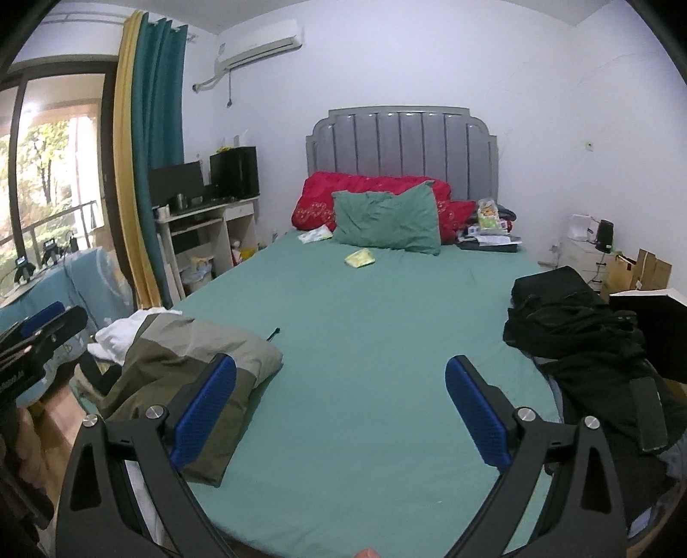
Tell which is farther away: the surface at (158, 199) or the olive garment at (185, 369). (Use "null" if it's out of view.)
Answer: The surface at (158, 199).
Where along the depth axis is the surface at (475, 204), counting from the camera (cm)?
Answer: Approx. 130.1 cm.
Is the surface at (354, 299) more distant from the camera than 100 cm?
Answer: No.
